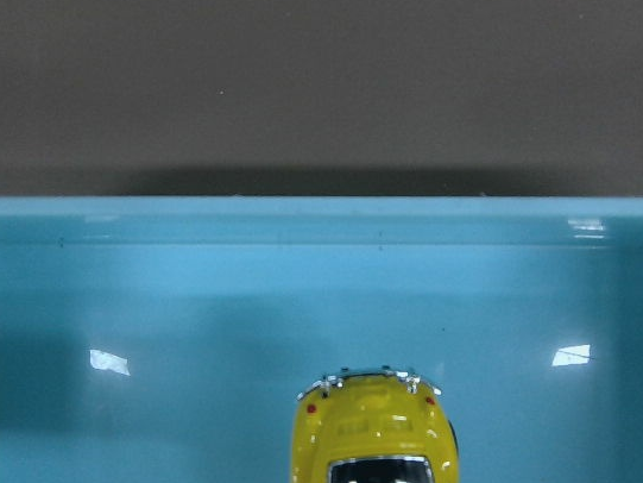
Estimate the real-world distance between the car located at (374, 462) and the surface at (514, 431). No need to be exact. Tell me briefly.

Somewhere around 120 millimeters.

How far back from the lens is the car located at (374, 462)? No need to be exact. Tell me briefly.

Roughly 139 millimeters from the viewpoint.

What's the spatial distance between the surface at (536, 411) and the surface at (233, 428)? No need to be exact. Tell me briefly.

~131 millimeters

From this vantage point, how far off is the surface at (536, 411)? No need to be exact. Tell me briefly.

Close to 233 millimeters.

What's the range from the camera to the surface at (29, 124)? No need to be exact. Tell me briefly.

The surface at (29, 124) sits about 244 millimeters away.

